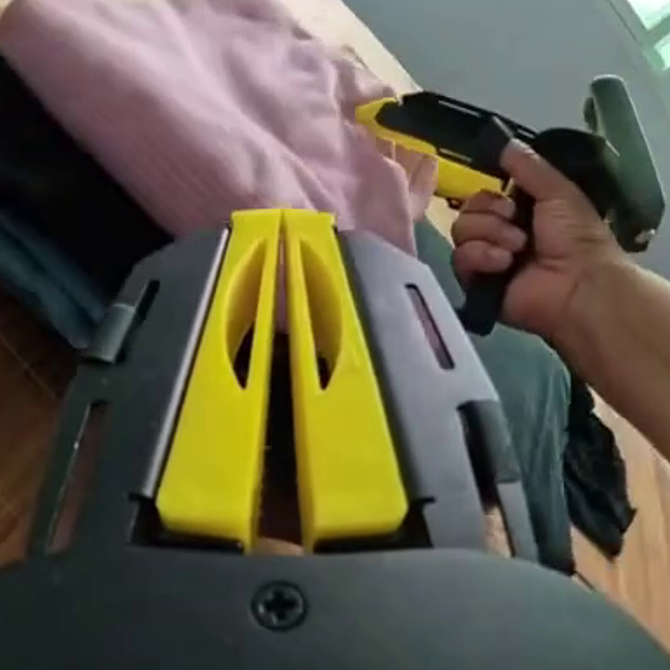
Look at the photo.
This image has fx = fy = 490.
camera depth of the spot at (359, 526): 7 centimetres
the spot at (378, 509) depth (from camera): 7 centimetres
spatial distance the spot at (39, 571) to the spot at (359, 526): 4 centimetres
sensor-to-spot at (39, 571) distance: 5 centimetres
